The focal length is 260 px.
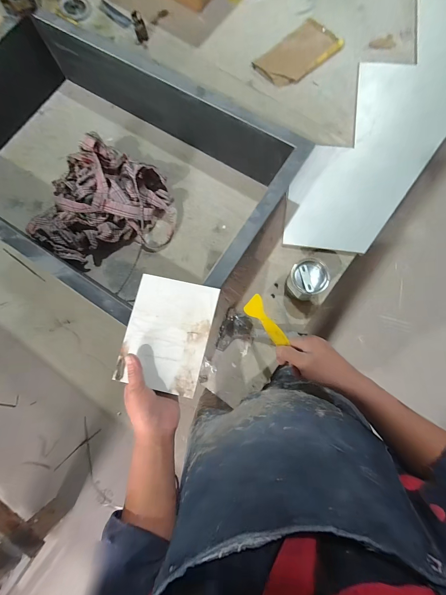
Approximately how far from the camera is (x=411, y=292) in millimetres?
1522

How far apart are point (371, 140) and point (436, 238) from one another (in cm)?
122.1

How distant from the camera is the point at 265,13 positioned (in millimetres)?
815

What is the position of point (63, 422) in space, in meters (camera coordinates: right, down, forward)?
(-0.872, 0.680, 1.429)

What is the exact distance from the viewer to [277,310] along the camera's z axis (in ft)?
2.063

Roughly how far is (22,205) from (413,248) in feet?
5.945

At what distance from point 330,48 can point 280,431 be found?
1.026m

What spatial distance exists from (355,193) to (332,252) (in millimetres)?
163

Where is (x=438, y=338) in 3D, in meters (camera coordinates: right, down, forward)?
(1.290, 0.243, 1.571)

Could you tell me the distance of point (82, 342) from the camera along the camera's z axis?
1.425 meters

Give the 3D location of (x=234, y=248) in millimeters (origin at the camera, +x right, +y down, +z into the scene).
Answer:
(22, -90, 486)

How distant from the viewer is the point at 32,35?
660mm

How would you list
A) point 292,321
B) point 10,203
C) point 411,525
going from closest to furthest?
1. point 411,525
2. point 292,321
3. point 10,203

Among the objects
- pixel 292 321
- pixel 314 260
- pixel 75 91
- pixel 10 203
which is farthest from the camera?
pixel 75 91

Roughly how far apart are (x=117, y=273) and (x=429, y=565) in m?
0.670

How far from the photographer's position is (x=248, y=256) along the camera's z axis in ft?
2.176

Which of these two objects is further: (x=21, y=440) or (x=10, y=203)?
(x=21, y=440)

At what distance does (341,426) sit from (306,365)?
10.2cm

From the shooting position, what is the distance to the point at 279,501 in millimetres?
203

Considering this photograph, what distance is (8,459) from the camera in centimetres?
138.2

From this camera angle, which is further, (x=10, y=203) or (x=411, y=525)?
(x=10, y=203)

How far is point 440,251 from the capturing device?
155.5cm
